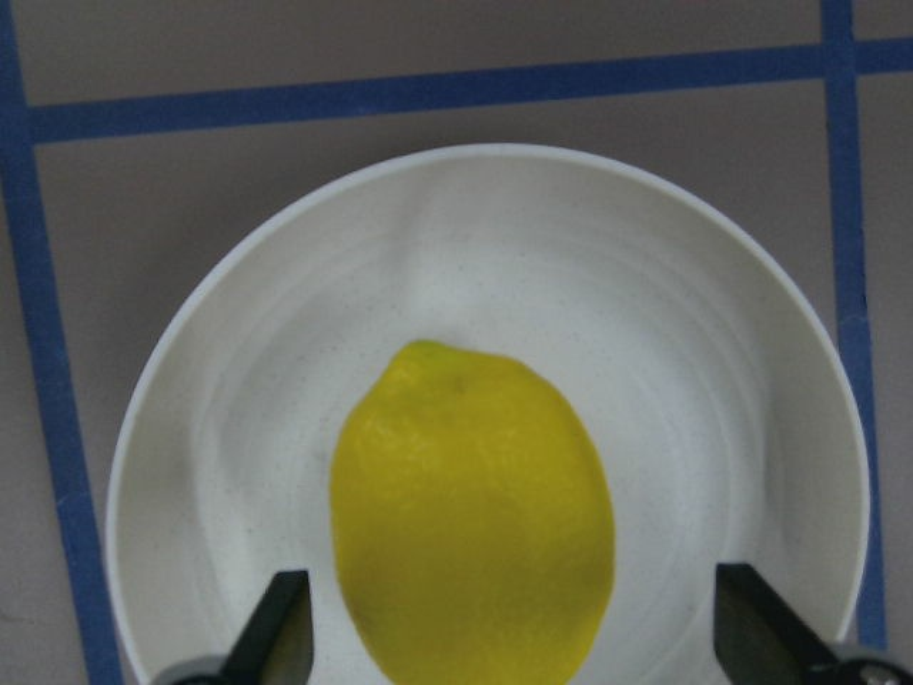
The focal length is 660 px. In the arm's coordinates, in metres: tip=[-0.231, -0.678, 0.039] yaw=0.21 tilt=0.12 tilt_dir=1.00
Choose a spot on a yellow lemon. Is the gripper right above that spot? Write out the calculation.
Yellow lemon: at (474, 534)
Going straight down, the gripper lands at: (508, 581)
Gap right in the picture ≈ -0.010 m
Gap up in the picture ≈ 0.020 m
Picture right, in the arm's axes = (cos(yaw), sin(yaw)) = (cos(0.21), sin(0.21)) = (0.978, 0.208)
Picture up, in the arm's axes = (-sin(yaw), cos(yaw)) = (-0.208, 0.978)
Move = gap right × picture right + gap up × picture up = -0.010 × (0.978, 0.208) + 0.020 × (-0.208, 0.978) = (-0.014, 0.017) m
New position = tip + move = (-0.231, -0.678) + (-0.014, 0.017) = (-0.245, -0.661) m
Distance to move = √((-0.014)² + 0.017²) = 0.022 m
Lined up (within 0.02 m)? 0.022 ≥ 0.02, so no
